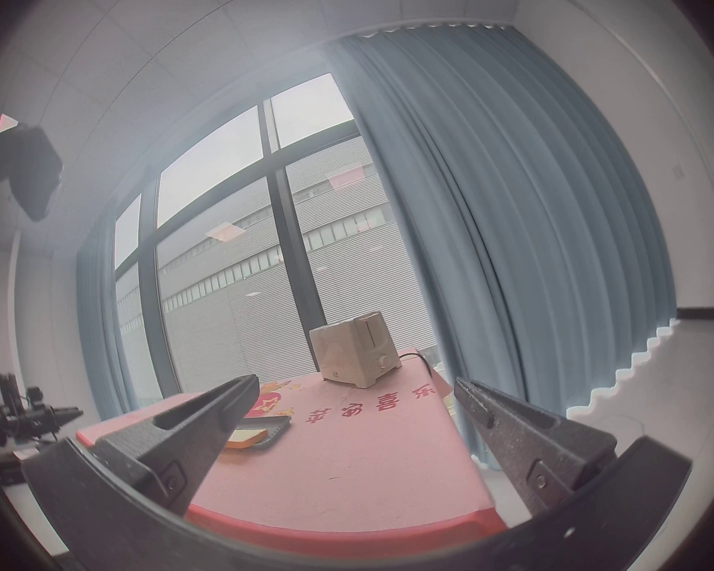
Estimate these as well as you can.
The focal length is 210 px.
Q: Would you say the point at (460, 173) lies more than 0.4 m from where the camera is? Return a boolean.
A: True
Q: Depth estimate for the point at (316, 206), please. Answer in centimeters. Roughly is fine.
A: 114 cm.
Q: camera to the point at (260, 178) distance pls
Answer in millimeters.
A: 1215 mm.
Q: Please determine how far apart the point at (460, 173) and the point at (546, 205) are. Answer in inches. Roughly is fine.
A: 18 in.
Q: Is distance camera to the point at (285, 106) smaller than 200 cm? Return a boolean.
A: True
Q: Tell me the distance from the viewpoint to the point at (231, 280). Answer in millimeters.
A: 1216 mm.
